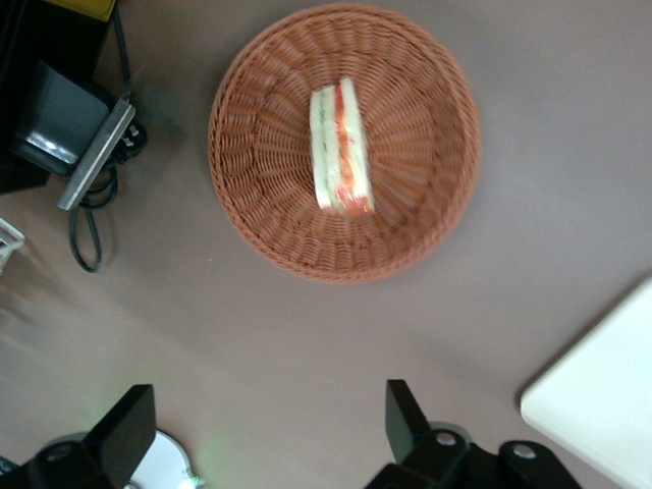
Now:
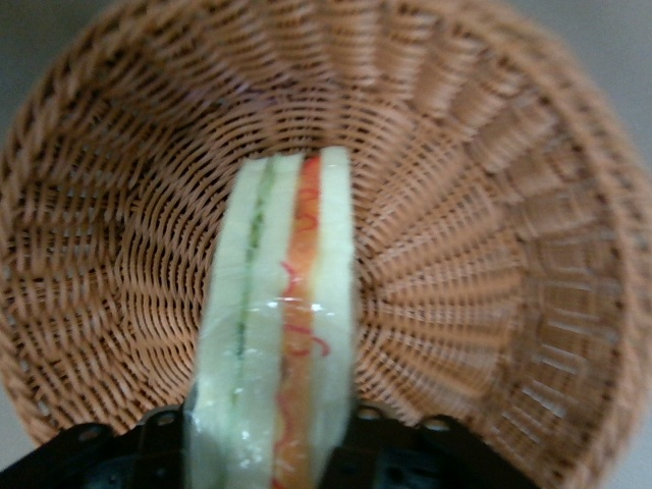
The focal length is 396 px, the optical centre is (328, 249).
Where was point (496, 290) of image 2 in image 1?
[417, 120]
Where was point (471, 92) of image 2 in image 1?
[375, 41]
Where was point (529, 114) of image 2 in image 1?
[398, 42]
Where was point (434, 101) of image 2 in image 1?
[363, 50]
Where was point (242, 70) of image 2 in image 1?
[285, 65]
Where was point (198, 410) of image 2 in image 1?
[313, 172]
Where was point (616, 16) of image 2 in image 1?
out of view
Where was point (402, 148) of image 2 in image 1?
[358, 73]
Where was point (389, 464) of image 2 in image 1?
on the gripper
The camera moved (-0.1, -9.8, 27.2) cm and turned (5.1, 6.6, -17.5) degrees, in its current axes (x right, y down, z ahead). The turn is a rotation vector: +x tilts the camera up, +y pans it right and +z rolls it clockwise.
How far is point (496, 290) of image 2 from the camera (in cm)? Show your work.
Same point in image 1: (417, 120)
Lens distortion: small
Corrected for the turn = (417, 120) rotated by (-5.1, -6.6, 17.5) degrees = (397, 184)
Shift in y = 184 - 290 = -106 px
Pixels from centre = 184 - 249 = -65 px
Depth = (focal length * move down - pixels from centre * move ahead) / shift = (396 * (-9.8) - (-65) * 27.2) / (-106) = (-3880.8 - (-1768)) / (-106) = -2112.8 / (-106) = 19.9 cm
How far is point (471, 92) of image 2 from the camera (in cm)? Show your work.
Same point in image 1: (375, 41)
Lens distortion: small
Corrected for the turn = (375, 41) rotated by (-5.1, -6.6, 17.5) degrees = (381, 102)
Shift in x = 381 - 471 = -90 px
Pixels from centre = 381 - 328 = 53 px
Depth = (focal length * move right - pixels from centre * move ahead) / shift = (396 * (-0.1) - 53 * 27.2) / (-90) = (-39.6 - 1441.6) / (-90) = -1481.2 / (-90) = 16.5 cm
